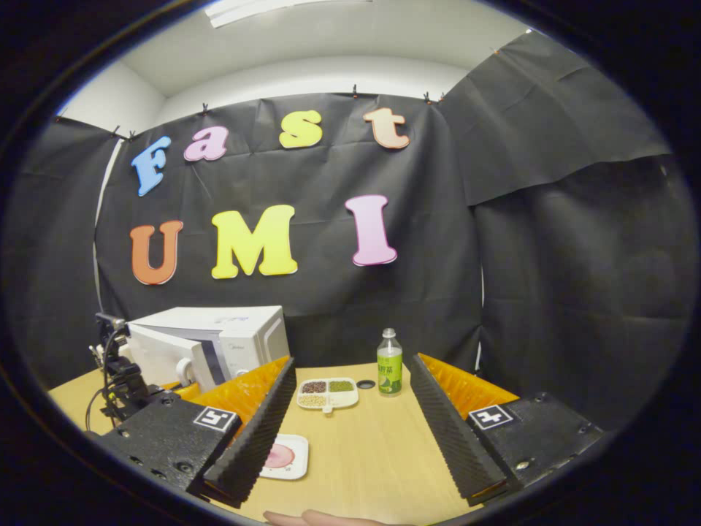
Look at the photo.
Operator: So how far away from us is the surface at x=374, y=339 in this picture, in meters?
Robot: Maybe 0.832 m.
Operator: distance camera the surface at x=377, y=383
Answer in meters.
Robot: It's roughly 0.569 m from the lens.
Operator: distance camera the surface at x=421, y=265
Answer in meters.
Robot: About 0.867 m from the camera.
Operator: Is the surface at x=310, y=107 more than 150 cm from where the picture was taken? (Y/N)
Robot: N
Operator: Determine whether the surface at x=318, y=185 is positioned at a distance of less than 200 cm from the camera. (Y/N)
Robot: Y
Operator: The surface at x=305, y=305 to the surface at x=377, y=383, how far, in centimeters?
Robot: It's about 40.0 cm.
